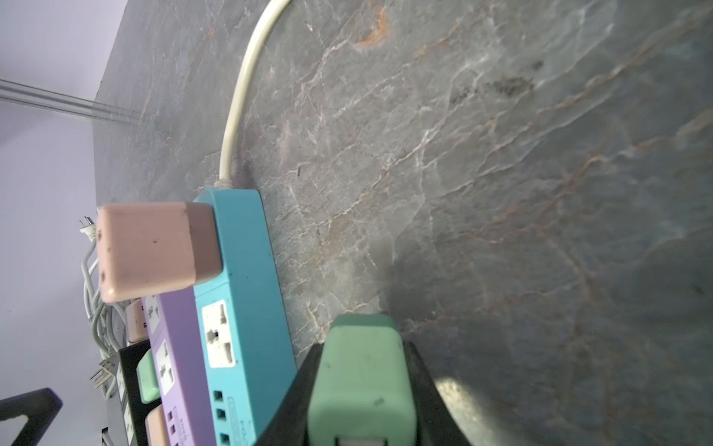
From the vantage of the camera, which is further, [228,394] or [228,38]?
[228,38]

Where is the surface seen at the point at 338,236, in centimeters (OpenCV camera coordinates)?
(-1.1, 1.0, 12.9)

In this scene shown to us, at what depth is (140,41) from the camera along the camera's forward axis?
34.5 centimetres

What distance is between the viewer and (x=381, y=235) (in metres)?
0.114

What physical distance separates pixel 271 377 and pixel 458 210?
5.03 inches

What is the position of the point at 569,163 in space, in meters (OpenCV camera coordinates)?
(0.062, -0.014, 0.074)

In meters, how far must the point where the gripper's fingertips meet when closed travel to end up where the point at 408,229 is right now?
0.051

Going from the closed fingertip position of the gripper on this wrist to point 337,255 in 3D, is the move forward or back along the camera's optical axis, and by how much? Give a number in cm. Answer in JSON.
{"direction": "forward", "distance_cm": 3.6}

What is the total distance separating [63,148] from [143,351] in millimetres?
607

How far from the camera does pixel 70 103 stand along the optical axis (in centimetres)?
60.3

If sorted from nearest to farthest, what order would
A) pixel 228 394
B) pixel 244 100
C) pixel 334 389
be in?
pixel 334 389
pixel 228 394
pixel 244 100

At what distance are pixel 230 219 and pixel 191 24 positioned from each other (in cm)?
21.5

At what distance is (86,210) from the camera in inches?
24.22

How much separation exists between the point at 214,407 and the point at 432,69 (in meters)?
0.205

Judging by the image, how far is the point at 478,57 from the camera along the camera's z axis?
0.089m

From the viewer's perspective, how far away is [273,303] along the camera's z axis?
152 millimetres

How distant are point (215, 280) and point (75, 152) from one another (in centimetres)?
79.3

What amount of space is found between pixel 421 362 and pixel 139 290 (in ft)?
0.403

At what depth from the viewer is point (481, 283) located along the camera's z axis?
0.292 ft

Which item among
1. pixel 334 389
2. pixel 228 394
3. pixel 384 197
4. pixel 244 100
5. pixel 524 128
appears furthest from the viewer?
pixel 244 100

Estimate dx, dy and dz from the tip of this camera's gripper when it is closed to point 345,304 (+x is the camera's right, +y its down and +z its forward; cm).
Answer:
(-0.6, -0.8, 3.3)

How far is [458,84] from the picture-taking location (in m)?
0.093

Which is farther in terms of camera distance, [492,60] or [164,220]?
[164,220]

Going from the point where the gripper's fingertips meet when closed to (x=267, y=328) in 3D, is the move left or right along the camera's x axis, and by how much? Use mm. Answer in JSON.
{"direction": "left", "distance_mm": 52}

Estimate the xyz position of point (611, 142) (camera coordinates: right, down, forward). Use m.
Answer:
(0.069, -0.019, 0.069)

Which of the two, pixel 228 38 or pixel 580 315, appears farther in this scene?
pixel 228 38

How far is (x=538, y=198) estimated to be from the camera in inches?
3.11
